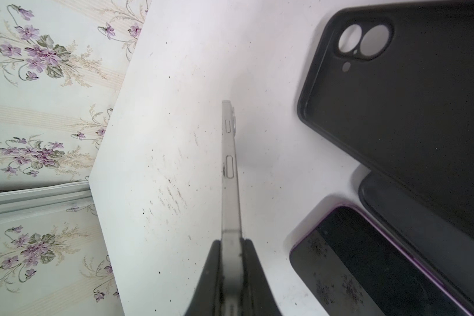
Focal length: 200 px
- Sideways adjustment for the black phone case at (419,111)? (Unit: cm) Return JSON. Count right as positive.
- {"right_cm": 11}
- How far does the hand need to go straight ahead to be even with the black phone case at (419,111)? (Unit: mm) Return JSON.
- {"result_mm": 49}
